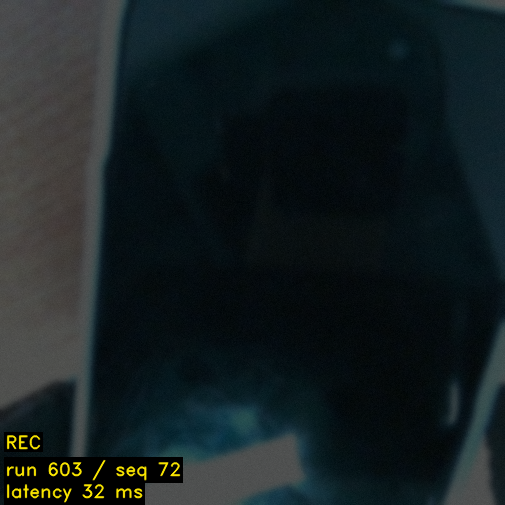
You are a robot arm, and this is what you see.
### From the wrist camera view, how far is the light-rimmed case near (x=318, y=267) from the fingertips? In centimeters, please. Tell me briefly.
About 3.6 cm straight-line.

